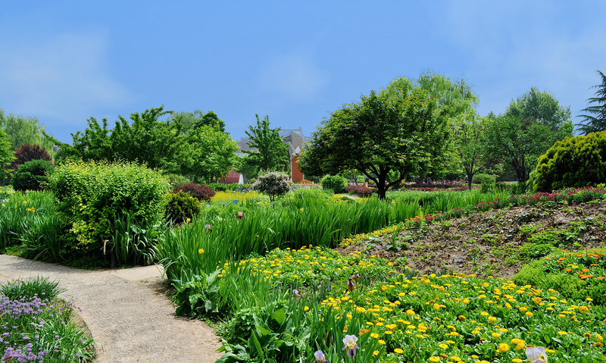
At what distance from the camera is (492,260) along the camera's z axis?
520cm

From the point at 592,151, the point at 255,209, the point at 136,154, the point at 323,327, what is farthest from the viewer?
the point at 136,154

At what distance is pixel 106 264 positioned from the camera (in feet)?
19.9

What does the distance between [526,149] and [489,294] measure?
64.4ft

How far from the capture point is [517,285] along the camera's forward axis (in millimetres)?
4258

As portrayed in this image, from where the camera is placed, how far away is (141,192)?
19.8 ft

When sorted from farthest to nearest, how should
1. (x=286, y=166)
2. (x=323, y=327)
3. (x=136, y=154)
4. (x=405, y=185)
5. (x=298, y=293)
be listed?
1. (x=286, y=166)
2. (x=405, y=185)
3. (x=136, y=154)
4. (x=298, y=293)
5. (x=323, y=327)

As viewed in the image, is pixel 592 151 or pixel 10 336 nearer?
pixel 10 336

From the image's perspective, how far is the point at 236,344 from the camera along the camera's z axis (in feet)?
8.62

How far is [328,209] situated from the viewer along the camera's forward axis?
22.8 ft

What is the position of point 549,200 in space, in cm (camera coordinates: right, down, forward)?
(498, 38, 708)

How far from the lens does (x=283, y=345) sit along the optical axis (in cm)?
246

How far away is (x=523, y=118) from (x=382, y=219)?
2060 inches

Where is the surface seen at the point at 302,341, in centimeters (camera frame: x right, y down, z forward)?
(0, 109, 239)

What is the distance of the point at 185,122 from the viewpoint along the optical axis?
197 ft

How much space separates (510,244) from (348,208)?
301 cm

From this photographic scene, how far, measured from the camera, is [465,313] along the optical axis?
3.15m

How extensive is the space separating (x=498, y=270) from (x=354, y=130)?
9.96 metres

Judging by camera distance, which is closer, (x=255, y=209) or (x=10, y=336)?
(x=10, y=336)

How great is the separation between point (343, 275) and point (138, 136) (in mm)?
15661

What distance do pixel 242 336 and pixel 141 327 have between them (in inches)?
48.8

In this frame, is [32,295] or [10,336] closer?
[10,336]

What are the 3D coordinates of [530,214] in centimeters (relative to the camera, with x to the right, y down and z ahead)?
(417, 60, 642)
